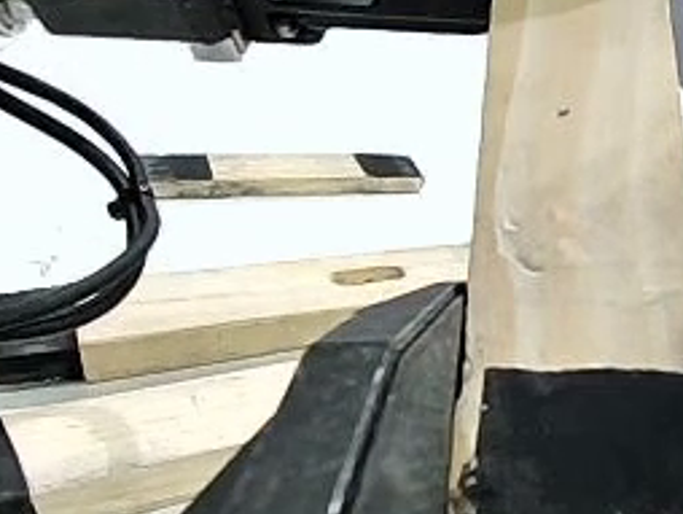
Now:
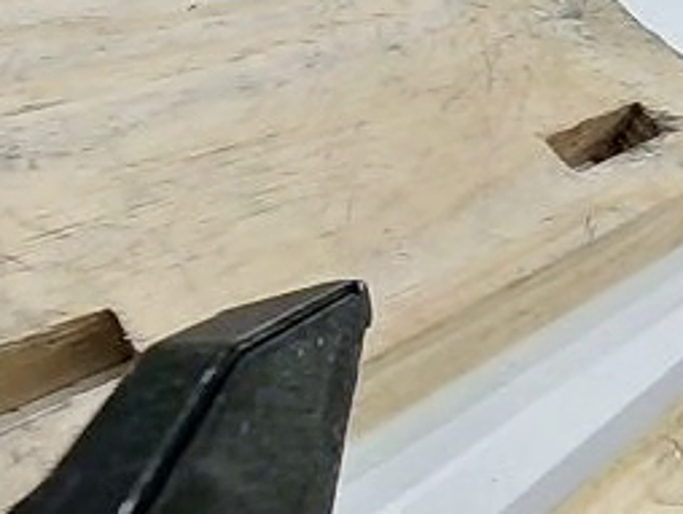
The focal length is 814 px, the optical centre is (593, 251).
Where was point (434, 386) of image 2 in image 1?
out of view
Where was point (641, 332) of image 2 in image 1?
out of view
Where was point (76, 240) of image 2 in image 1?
out of view
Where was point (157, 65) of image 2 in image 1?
out of view
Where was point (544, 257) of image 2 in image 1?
out of view
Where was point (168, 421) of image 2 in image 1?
on the gripper
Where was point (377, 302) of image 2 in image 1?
out of view
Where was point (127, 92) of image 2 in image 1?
out of view
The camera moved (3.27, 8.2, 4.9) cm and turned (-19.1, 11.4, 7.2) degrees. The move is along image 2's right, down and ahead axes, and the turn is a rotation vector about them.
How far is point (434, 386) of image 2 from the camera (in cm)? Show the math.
Match in image 1: out of view, so can't triangulate
Depth by eye ≈ 16.9 cm
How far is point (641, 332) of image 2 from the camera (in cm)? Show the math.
Match in image 1: out of view, so can't triangulate
Depth by eye ≈ 19.9 cm
